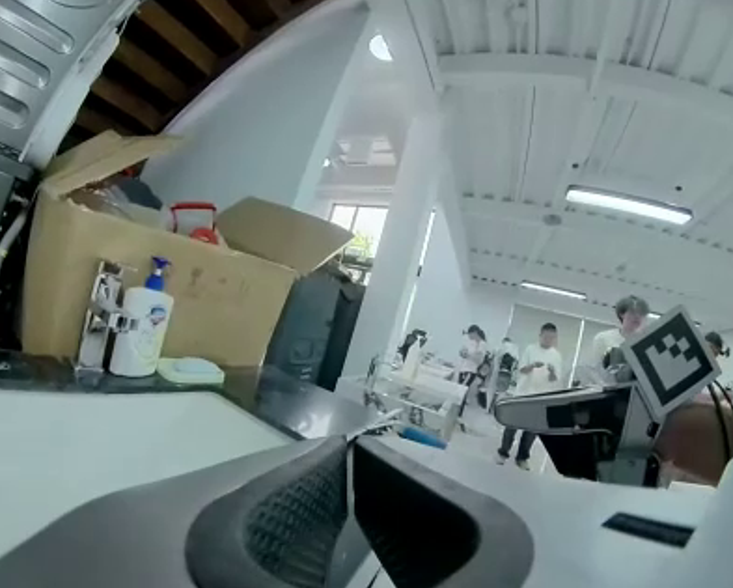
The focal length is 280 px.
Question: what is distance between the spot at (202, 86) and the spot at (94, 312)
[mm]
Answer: Around 1907 millimeters.

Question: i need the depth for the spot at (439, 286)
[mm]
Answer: Around 4716 millimeters.

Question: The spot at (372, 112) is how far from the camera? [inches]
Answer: Around 85 inches.

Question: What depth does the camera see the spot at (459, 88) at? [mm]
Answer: Around 1931 millimeters.

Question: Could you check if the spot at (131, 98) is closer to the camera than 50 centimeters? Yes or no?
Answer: No.

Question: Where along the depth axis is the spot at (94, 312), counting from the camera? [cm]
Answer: Around 32 centimeters.

